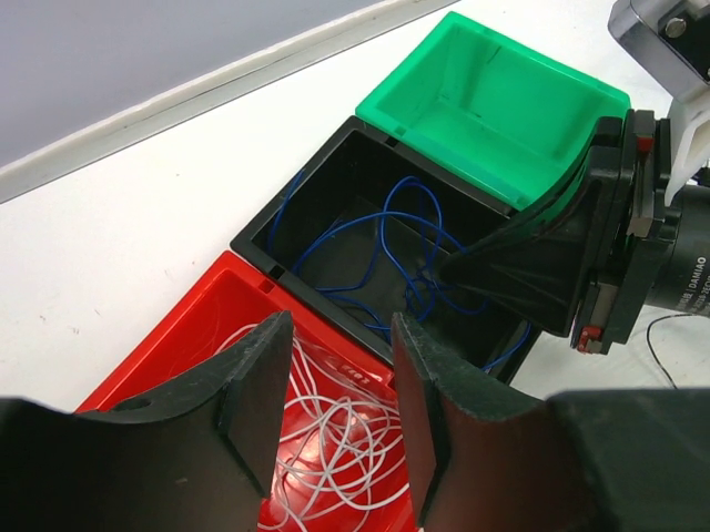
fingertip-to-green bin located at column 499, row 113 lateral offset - Right by 12.4cm
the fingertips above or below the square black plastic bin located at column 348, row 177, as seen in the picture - Below
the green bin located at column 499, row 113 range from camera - 35.8cm
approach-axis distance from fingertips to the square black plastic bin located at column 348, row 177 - 16.8cm
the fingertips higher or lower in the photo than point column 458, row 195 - Lower
